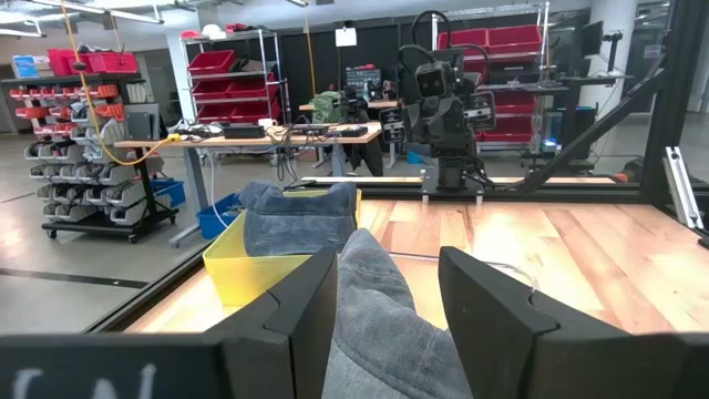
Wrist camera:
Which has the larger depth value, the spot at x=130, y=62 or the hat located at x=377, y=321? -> spot at x=130, y=62
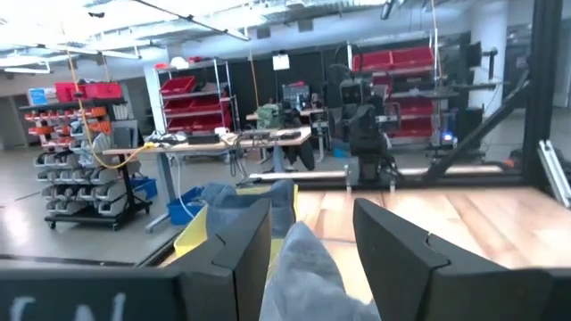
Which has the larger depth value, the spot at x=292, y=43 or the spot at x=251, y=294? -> spot at x=292, y=43
